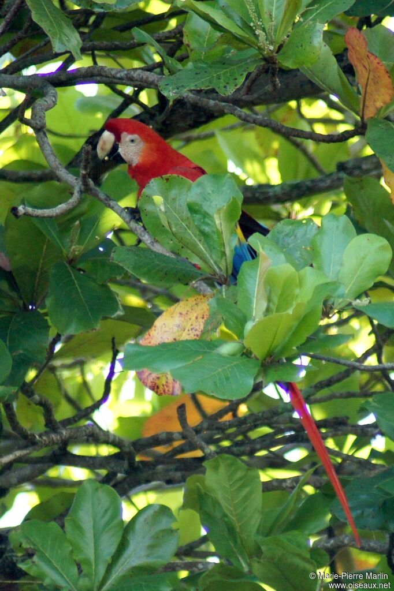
1. Does the green leaf at x=197, y=366 sit beyond the 1 meter mark from the camera? Yes or no?
Yes
2. Ranking the spot at x=364, y=210 and the orange leaf at x=171, y=332 by distance from the camera, which comes out farther?
spot at x=364, y=210
3. Where along the depth axis is the spot at x=301, y=287, counting from the camera in metres? Just the number.
1.74
